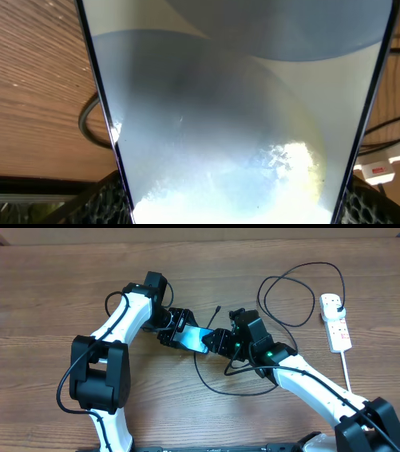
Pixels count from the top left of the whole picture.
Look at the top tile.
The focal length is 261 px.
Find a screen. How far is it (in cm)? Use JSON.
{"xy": [238, 110], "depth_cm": 7.2}
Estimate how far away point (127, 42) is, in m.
0.064
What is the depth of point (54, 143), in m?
0.224
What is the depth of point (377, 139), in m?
0.408
